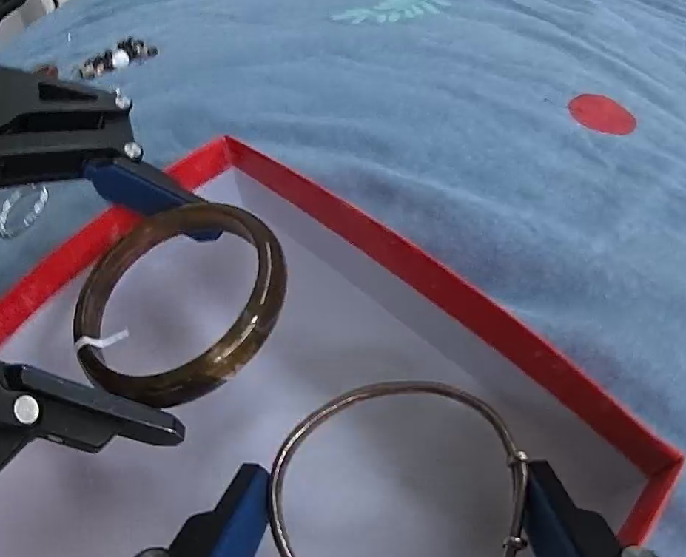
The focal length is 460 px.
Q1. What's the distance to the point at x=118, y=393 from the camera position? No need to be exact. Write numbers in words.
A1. One hundred twenty millimetres

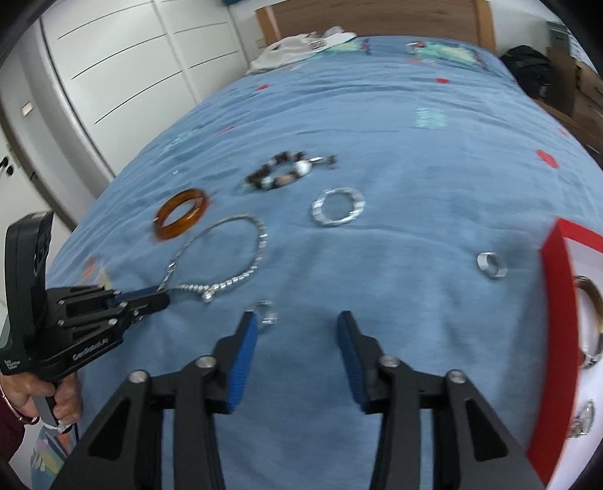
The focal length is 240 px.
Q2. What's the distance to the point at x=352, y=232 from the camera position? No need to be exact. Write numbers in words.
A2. One hundred sixty-four millimetres

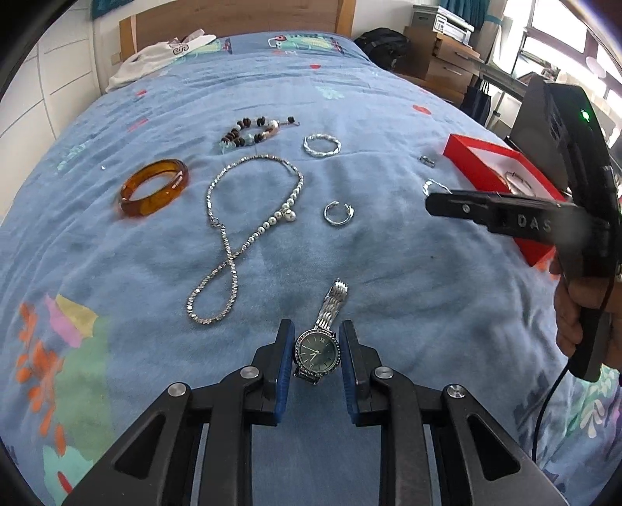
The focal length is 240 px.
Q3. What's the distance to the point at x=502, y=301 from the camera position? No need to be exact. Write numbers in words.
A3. One hundred forty-eight millimetres

